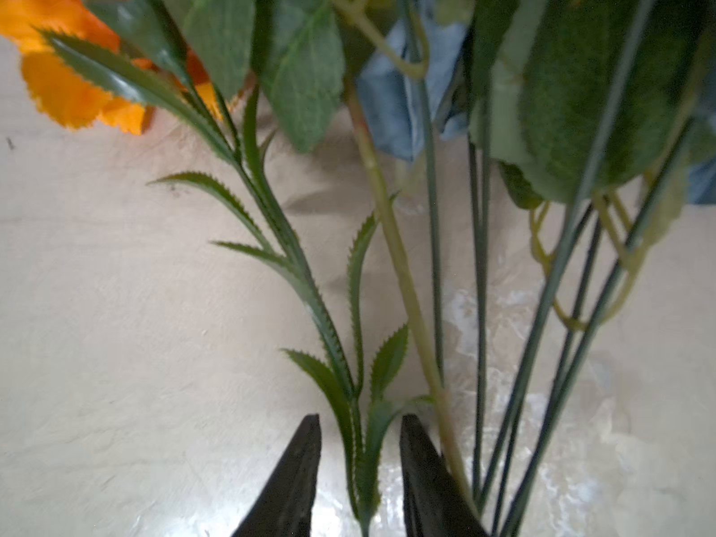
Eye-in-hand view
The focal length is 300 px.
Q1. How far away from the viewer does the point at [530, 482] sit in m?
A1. 0.101 meters

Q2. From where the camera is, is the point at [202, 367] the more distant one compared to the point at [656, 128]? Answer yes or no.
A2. yes

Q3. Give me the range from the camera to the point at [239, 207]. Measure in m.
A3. 0.106 meters

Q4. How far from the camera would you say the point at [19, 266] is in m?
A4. 0.115 meters

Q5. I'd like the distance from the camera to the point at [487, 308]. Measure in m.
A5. 0.109 meters

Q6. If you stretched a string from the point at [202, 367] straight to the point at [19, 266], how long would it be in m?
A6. 0.078 meters

